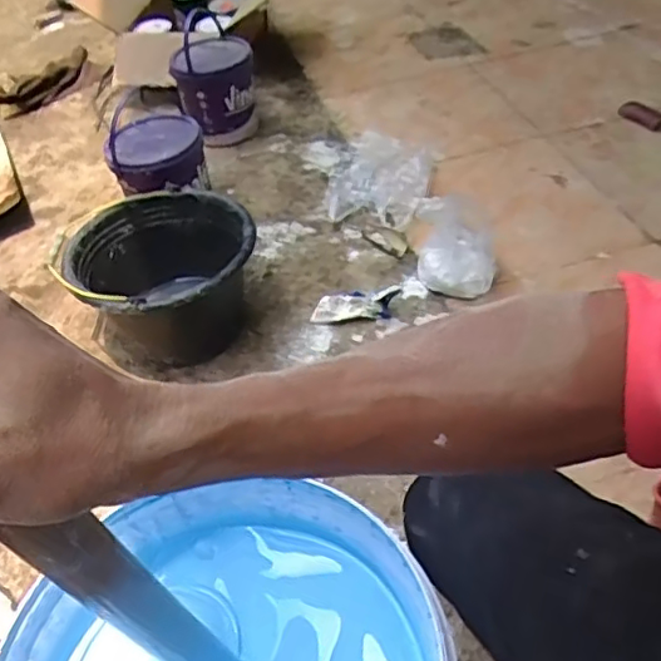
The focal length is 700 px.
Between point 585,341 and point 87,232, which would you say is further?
point 87,232

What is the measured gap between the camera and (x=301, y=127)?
5.558ft

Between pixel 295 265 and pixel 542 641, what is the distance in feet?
2.96

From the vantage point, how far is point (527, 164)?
58.27 inches

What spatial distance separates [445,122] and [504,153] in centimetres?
17.9

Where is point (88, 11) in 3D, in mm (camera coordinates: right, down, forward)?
(-629, -828, 1795)

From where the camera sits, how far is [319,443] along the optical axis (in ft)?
0.94

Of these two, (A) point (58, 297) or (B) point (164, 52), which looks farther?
(B) point (164, 52)

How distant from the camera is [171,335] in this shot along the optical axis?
1139mm

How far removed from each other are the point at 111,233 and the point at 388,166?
61.6 centimetres

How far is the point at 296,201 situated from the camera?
57.12 inches

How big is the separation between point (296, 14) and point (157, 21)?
0.54m

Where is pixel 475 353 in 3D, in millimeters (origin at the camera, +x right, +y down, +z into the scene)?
(63, 10, 304)

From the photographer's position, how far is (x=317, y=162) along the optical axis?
5.122 feet

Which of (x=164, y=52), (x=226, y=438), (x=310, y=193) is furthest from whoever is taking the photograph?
(x=164, y=52)

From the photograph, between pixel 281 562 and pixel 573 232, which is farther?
pixel 573 232

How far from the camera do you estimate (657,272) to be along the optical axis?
123.8 cm

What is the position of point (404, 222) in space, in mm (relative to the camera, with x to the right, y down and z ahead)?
(142, -207, 1341)

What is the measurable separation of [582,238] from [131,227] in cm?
81.3

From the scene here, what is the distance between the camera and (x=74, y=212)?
1.51 metres

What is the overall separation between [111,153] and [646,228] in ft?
3.28

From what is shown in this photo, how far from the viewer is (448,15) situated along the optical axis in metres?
2.10

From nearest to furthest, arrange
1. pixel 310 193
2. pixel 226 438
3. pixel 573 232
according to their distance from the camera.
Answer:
pixel 226 438
pixel 573 232
pixel 310 193
